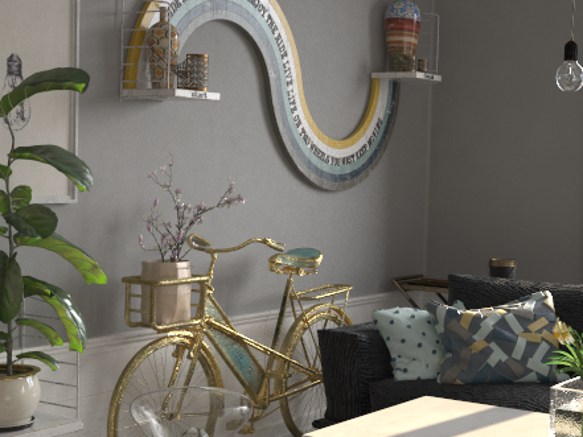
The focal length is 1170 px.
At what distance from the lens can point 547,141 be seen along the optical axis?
5910 millimetres

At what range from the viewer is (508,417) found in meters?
3.48

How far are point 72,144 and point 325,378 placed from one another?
4.58 feet

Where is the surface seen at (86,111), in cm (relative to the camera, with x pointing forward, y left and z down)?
(428, 73, -38)

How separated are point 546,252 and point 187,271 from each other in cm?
230

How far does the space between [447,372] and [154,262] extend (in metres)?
1.23

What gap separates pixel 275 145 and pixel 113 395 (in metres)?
1.50

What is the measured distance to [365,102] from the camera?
5788 millimetres

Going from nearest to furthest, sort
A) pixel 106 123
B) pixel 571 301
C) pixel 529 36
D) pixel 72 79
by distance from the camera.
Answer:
pixel 72 79 → pixel 106 123 → pixel 571 301 → pixel 529 36

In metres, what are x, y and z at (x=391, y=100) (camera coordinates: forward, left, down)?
(5.92, -0.51, -0.60)

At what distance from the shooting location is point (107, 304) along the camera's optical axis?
4.41m

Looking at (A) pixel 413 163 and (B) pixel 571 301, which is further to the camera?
(A) pixel 413 163

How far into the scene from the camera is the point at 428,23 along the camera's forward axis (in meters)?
6.26

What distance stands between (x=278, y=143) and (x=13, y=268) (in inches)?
71.6

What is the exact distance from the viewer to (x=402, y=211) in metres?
6.14

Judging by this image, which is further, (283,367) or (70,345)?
(283,367)

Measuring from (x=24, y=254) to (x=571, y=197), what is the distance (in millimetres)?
2929

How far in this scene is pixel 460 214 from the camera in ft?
20.4

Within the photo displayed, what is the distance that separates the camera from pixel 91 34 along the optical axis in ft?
14.0

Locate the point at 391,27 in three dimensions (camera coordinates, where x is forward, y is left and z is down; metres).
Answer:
(5.78, -0.50, -0.95)

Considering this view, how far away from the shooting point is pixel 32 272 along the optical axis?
4112mm

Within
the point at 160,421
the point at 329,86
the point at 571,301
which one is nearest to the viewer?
the point at 160,421

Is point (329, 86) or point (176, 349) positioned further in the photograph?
point (329, 86)
